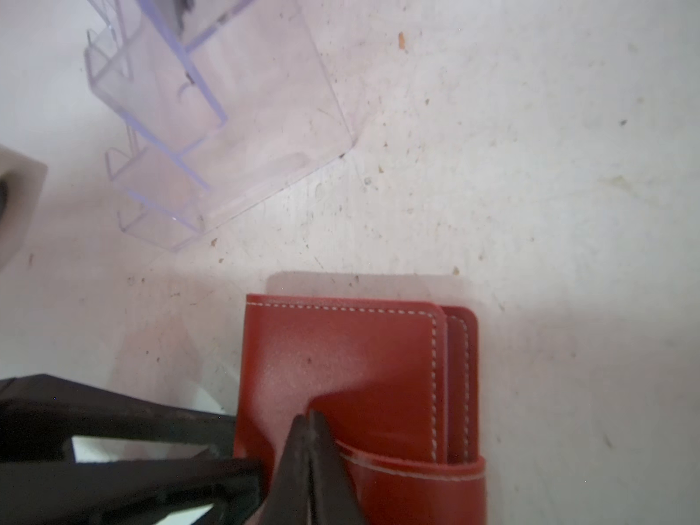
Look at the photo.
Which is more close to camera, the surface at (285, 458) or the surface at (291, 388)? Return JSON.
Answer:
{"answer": "surface at (285, 458)"}
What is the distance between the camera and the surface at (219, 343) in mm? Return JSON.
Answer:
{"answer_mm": 123}
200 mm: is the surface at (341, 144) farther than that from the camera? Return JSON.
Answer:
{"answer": false}
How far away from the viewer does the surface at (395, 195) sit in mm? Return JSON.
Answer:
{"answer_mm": 114}
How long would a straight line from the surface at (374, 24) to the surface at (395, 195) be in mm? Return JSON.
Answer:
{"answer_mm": 71}
